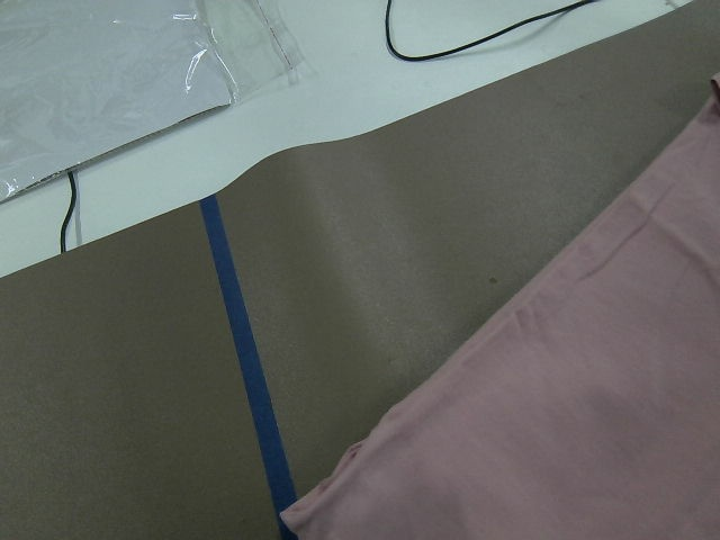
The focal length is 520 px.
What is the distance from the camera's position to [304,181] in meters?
0.293

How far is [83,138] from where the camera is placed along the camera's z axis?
49.8 centimetres

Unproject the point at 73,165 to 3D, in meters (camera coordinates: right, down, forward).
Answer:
(-0.266, -0.099, 0.484)

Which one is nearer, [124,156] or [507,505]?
[507,505]

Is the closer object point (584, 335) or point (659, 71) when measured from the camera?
point (584, 335)

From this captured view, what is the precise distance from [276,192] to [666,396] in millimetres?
212

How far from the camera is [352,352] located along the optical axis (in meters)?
0.242

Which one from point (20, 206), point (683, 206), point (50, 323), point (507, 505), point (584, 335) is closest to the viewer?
point (507, 505)

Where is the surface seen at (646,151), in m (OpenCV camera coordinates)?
(0.145, -0.062, 0.266)

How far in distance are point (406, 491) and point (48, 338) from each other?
0.201 m

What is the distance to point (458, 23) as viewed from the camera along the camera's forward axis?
1.616 ft

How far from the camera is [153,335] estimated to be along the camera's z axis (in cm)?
26.4

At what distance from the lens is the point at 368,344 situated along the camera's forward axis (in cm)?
24.2

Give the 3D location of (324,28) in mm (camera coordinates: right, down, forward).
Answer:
(-36, -243, 521)

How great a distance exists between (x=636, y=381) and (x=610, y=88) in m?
0.166

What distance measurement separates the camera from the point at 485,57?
18.31 inches

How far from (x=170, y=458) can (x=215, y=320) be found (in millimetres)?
67

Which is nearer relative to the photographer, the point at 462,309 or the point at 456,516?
the point at 456,516

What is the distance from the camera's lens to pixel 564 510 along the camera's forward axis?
0.646 feet

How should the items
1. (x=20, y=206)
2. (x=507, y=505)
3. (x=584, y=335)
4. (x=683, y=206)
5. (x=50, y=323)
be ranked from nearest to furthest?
1. (x=507, y=505)
2. (x=584, y=335)
3. (x=683, y=206)
4. (x=50, y=323)
5. (x=20, y=206)

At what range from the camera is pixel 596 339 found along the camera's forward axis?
0.739ft

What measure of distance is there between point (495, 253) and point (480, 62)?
0.912 feet

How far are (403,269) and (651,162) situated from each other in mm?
136
